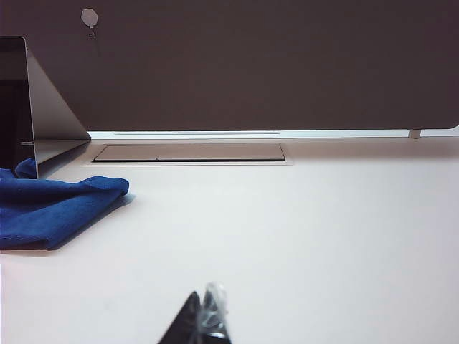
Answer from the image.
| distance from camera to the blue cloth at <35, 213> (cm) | 42 |
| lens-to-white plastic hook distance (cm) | 63 |
